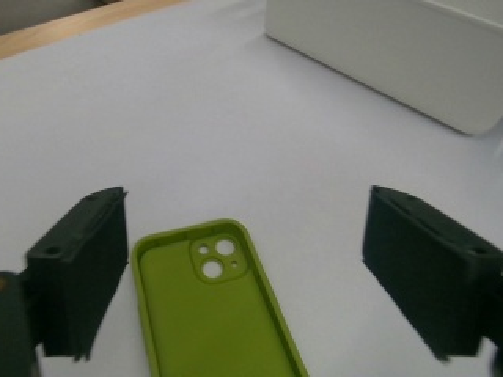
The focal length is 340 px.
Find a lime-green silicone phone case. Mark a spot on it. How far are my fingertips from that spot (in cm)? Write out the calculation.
Where the fingertips would meet: at (240, 211), depth: about 11.4 cm
Lime-green silicone phone case: at (216, 333), depth: about 19.1 cm
Forward = object depth - fingertip depth = 19.1 - 11.4 = 7.7 cm
Right of the fingertips: about -0.7 cm
Down from the fingertips: about 7.4 cm
Total distance = sqrt(forward^2 + right^2 + down^2) = sqrt(7.7^2 + (-0.7)^2 + 7.4^2) = 10.7 cm
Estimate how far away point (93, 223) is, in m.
0.077
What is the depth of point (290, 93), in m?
0.344
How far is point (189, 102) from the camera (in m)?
0.327
